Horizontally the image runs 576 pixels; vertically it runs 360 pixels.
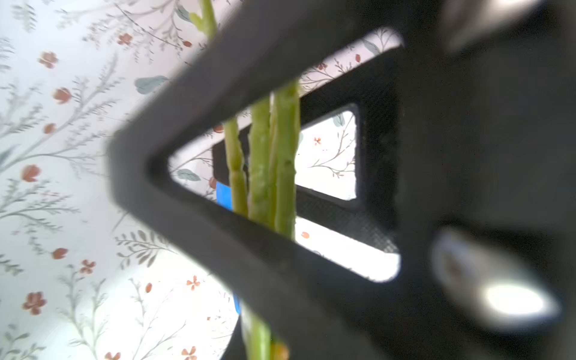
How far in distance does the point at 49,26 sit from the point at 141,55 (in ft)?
0.305

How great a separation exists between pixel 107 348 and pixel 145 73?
0.751 ft

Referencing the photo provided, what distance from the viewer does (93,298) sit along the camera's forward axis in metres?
0.166

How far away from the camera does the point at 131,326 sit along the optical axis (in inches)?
6.53

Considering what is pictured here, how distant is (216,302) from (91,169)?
6.18 inches

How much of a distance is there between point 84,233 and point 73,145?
7.6cm

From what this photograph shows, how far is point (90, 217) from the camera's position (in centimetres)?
17.5

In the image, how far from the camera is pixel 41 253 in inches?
6.61

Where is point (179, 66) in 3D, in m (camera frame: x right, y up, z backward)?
(-0.094, 0.105, -0.202)

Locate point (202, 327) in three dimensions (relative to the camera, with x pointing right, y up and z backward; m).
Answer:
(-0.060, -0.118, -0.170)

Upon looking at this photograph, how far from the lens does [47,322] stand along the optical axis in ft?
0.529

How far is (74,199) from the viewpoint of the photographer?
0.176 m

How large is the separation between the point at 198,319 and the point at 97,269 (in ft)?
0.308

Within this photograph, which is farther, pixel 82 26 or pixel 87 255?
pixel 82 26

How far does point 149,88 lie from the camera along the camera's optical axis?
197 millimetres

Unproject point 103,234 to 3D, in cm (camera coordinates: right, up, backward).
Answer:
(-14.7, -4.5, -17.4)

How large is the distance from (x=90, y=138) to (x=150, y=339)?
0.174 metres

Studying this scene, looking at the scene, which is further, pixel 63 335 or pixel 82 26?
pixel 82 26

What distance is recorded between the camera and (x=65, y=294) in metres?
0.165

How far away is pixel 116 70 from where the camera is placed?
0.643ft

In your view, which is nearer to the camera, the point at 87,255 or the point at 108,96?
the point at 87,255
